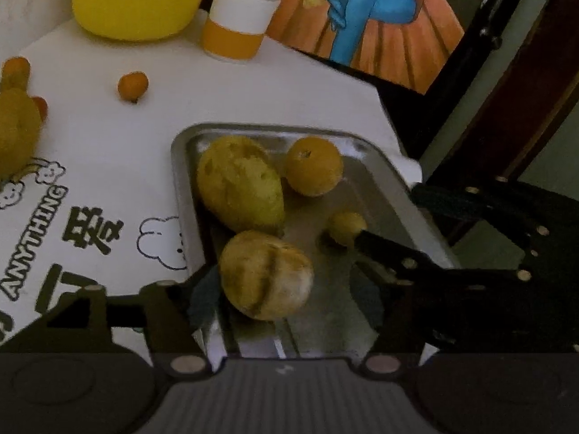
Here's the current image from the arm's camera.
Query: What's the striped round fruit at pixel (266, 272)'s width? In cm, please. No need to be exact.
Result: 5 cm.
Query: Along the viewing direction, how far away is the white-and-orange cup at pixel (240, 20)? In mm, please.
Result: 358 mm.
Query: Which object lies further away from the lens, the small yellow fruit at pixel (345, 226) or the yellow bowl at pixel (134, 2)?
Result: The yellow bowl.
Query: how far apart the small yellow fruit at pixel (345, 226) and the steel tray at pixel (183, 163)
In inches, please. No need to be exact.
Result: 5 in.
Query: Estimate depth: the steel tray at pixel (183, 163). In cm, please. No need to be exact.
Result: 23 cm.
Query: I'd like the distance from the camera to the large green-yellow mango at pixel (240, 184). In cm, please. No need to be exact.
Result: 19 cm.
